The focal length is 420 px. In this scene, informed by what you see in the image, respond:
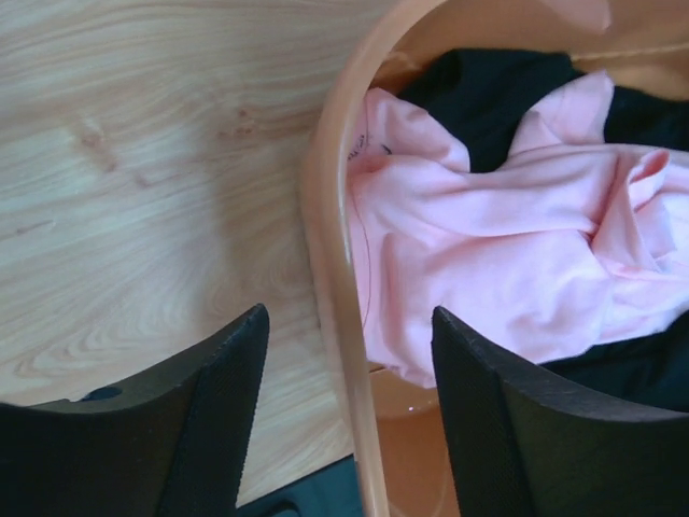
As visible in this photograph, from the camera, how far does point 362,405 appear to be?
0.150 meters

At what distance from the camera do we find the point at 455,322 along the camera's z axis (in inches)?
5.02

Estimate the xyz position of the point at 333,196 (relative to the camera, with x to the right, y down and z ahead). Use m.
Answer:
(-0.006, -0.020, 0.132)

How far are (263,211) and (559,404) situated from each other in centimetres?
24.9

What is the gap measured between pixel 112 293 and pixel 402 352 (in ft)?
0.628

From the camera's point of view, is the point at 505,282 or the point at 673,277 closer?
the point at 505,282

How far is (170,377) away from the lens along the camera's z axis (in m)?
0.085

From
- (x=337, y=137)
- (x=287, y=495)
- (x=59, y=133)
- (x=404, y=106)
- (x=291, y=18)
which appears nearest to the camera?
(x=337, y=137)

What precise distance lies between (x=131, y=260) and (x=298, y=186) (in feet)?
0.394

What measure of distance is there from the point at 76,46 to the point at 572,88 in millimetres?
295

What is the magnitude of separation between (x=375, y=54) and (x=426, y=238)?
111 millimetres

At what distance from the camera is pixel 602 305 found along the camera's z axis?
228mm

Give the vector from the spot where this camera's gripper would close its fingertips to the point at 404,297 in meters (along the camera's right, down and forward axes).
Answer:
(0.030, -0.001, 0.080)

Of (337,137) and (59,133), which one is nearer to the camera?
(337,137)

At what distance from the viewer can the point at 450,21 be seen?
17.7 centimetres

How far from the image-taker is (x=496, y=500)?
8.4 centimetres

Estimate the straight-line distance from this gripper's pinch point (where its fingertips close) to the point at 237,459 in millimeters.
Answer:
57

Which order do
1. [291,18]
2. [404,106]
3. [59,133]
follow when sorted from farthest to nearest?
[291,18], [59,133], [404,106]

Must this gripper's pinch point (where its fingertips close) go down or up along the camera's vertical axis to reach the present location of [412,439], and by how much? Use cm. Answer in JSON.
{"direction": "down", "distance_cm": 11.2}

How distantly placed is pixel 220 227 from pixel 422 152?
14.7 cm

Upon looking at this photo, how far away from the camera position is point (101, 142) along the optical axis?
25.5 cm

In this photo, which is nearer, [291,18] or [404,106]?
[404,106]

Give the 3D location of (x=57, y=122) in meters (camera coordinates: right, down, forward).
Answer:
(-0.175, -0.083, 0.246)

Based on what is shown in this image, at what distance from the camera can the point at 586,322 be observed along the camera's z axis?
22.5 centimetres

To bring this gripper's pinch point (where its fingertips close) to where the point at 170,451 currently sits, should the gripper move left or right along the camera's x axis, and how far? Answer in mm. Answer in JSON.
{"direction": "left", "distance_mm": 30}

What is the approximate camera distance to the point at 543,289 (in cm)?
22.5

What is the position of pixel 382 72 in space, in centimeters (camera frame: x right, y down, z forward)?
(1.6, -10.0, 22.2)
